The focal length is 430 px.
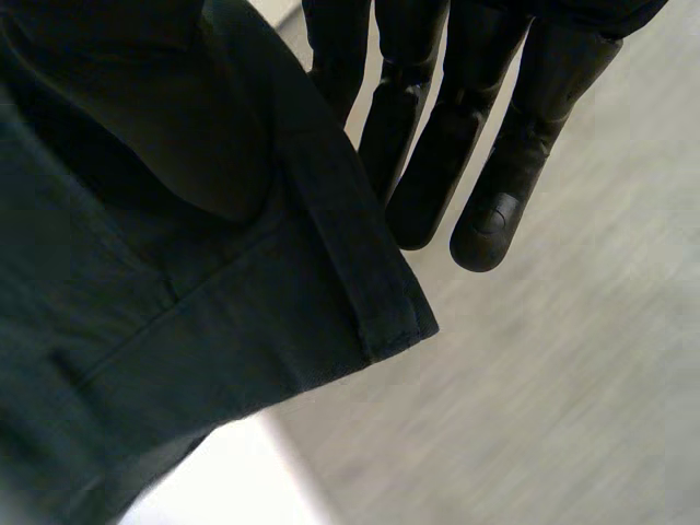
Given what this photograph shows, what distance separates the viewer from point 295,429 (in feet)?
2.285

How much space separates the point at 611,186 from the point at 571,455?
1.235ft

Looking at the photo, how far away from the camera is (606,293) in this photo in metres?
0.586

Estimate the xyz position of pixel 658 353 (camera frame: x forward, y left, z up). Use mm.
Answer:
(547, -401, -122)

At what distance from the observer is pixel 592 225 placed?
614 millimetres

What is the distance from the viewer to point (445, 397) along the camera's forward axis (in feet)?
2.057

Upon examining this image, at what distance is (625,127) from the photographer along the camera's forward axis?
63.2cm

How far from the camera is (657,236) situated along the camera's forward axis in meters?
0.580

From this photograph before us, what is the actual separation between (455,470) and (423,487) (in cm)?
5.2

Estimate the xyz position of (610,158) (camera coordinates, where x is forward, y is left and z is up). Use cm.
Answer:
(62.7, -38.8, 14.8)

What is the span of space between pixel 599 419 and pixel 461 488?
0.205 metres

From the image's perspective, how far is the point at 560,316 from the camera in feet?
1.966

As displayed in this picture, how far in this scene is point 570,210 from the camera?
2.067 ft

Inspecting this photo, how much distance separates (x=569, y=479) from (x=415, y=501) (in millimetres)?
207

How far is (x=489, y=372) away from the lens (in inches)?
24.17

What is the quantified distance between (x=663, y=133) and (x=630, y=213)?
0.423 ft

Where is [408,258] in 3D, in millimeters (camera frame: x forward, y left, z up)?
(703, -101, 0)

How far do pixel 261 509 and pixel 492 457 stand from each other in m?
0.318
